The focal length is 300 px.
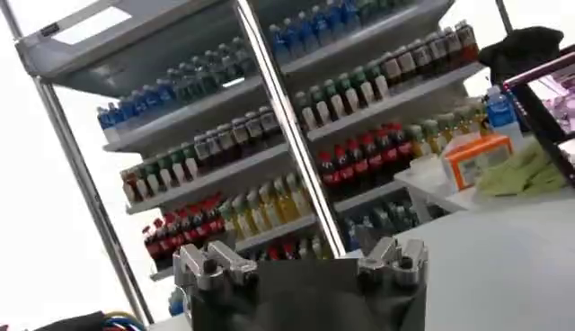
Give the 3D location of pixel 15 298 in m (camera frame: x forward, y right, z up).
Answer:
(2.322, -2.162, -0.994)

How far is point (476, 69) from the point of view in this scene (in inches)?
52.25

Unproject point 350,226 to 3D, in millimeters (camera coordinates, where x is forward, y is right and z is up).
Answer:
(1469, 295, -270)

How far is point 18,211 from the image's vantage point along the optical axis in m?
2.26

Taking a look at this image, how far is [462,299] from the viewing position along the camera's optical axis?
1.258ft

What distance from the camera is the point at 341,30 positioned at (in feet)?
4.64

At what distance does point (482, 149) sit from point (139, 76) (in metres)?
1.67

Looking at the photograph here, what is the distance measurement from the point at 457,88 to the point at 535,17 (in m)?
0.84

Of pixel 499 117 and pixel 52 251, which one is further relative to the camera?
pixel 52 251

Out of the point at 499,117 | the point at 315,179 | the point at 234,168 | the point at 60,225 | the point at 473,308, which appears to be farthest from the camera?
the point at 60,225

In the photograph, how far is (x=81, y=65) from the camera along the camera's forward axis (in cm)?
138.0

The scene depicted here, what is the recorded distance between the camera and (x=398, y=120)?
5.393ft

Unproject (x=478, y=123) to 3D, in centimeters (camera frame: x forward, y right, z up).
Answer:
(130.1, 82.6, 20.9)

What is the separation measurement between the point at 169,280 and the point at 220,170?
1241 mm

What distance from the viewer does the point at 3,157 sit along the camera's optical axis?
224.1cm

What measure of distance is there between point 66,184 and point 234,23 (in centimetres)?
180.2

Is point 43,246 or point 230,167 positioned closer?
point 230,167

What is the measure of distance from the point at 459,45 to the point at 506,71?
1.222ft

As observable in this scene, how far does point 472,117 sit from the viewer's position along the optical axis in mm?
1323

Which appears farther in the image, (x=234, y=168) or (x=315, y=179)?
(x=234, y=168)

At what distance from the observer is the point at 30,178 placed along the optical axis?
2236 mm

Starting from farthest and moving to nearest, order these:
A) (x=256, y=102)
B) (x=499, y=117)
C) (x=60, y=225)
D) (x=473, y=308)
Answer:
(x=60, y=225), (x=256, y=102), (x=499, y=117), (x=473, y=308)

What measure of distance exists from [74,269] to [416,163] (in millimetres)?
2551
